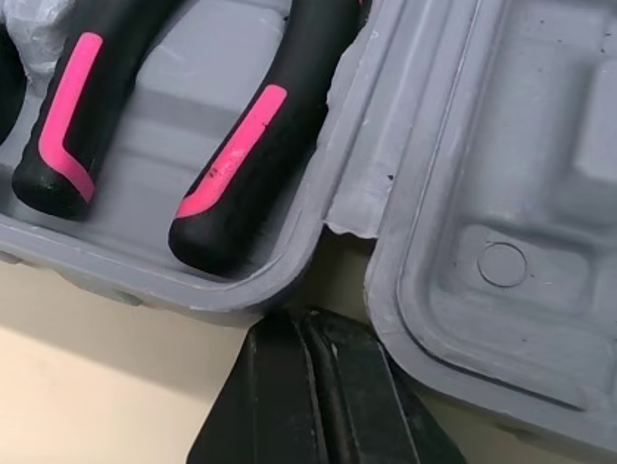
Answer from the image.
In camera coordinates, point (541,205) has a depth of 0.10 meters.
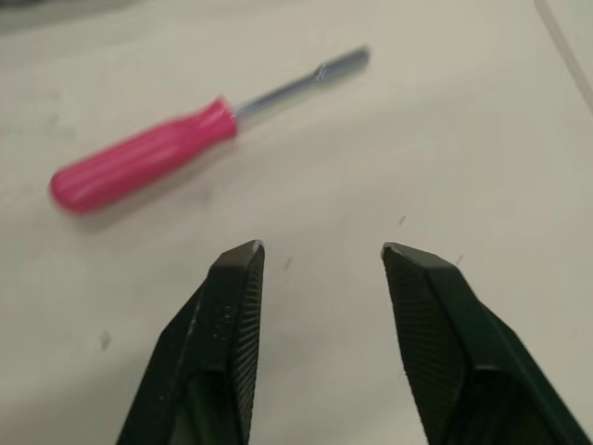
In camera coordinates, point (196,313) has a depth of 0.07 meters.
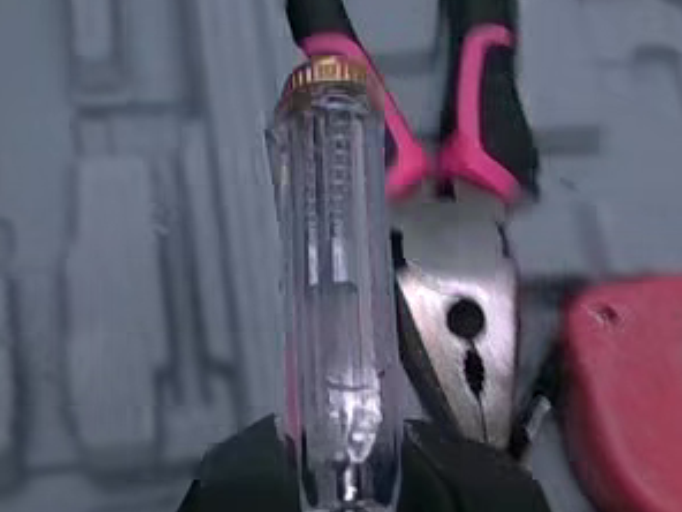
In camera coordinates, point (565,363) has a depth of 0.19 meters.
